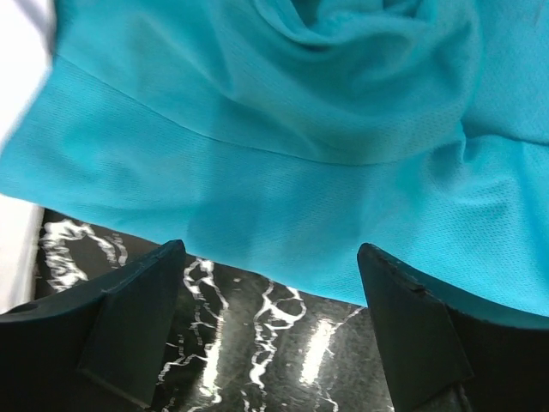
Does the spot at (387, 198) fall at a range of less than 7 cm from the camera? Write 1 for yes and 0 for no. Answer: 0
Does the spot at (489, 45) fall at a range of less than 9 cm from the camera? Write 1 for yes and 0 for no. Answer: 0
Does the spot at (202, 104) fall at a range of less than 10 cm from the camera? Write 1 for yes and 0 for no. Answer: 0
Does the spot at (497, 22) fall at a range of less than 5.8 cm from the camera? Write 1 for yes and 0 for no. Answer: 0
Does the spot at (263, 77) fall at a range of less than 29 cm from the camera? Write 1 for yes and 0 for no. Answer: 1
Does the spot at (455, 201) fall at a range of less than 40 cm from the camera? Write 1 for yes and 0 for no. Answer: 1
